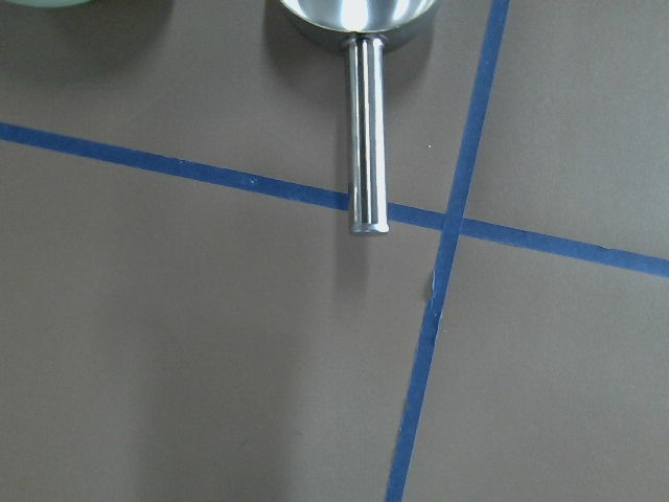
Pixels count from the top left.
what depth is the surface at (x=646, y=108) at 277 millimetres
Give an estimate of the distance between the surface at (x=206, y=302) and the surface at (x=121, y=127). 113 millimetres
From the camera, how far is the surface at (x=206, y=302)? 281 millimetres
